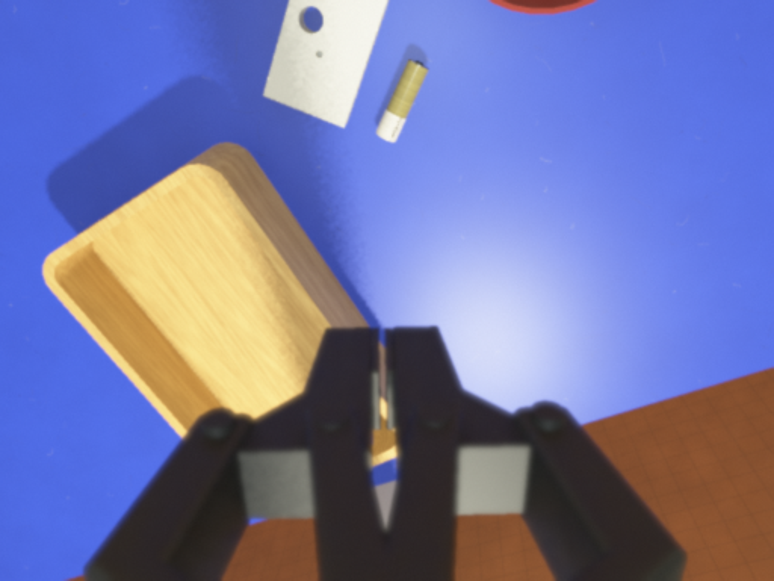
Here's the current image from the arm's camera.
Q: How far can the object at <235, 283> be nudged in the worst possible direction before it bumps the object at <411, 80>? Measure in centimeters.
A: 8.3cm.
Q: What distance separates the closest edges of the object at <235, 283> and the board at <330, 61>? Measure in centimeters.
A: 4.2cm.
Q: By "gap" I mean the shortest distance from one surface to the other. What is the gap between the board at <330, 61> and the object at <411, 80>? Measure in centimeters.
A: 2.0cm.
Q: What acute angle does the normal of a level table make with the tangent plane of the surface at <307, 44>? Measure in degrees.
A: 89 degrees.
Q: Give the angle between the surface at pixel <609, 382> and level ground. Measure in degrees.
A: 0 degrees.
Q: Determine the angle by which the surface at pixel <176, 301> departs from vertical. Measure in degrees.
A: 90 degrees.
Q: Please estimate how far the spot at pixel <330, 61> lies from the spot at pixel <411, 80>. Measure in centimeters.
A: 5.1cm.
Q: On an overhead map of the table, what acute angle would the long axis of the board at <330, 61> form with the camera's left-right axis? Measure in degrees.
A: 69 degrees.
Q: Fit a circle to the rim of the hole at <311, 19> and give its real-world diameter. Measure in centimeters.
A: 1.5cm.
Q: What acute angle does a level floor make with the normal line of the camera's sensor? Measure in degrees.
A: 64 degrees.
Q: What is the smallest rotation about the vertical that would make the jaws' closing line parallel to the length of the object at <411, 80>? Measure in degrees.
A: 65 degrees.
